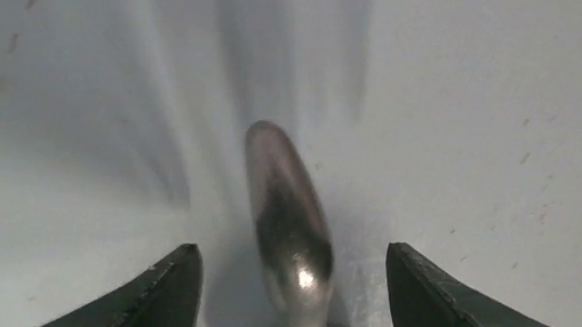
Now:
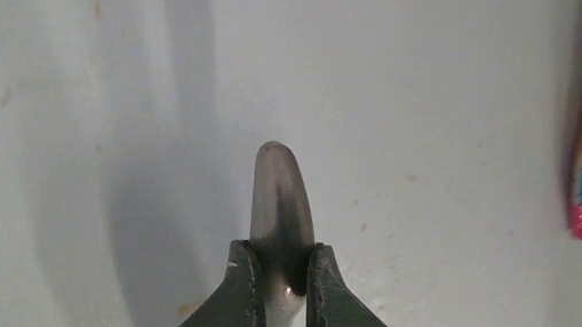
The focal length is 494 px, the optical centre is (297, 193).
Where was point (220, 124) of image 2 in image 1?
out of view
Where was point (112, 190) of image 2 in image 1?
[235, 47]
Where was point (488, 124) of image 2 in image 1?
out of view
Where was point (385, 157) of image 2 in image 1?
[576, 66]
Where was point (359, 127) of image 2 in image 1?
[559, 16]
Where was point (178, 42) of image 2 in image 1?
out of view
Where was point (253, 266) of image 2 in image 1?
on the gripper
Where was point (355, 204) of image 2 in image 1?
[523, 125]
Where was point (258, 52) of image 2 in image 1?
out of view
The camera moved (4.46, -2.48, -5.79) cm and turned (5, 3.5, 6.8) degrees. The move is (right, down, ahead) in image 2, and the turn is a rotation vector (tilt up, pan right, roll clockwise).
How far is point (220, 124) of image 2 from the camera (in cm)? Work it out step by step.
Same point in image 1: out of view, so can't triangulate
Depth by eye ≈ 20.8 cm
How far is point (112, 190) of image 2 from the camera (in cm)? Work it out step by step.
Same point in image 1: (235, 47)
Lens distortion: small
Without the rotation = (235, 47) rotated by (-5, -3.5, -6.8) degrees = (192, 101)
Disparity in y = 101 - 190 = -89 px
Pixels from centre = 101 - 193 = -92 px
Depth = (focal length · move down - pixels from centre · move ahead) / disparity = (494 · (-2.48) - (-92) · (-5.79)) / (-89) = (-1225.12 - 532.68) / (-89) = -1757.8 / (-89) = 19.8 cm
